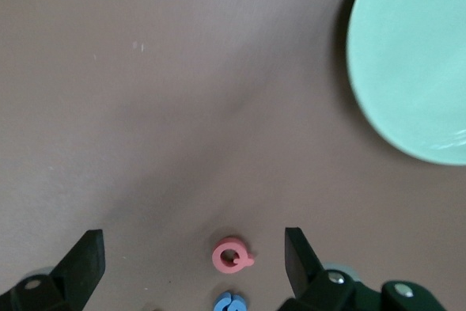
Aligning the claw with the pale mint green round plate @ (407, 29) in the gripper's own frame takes 168 mm to the right and 125 mm up.
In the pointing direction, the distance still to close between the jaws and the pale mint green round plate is 96 mm.
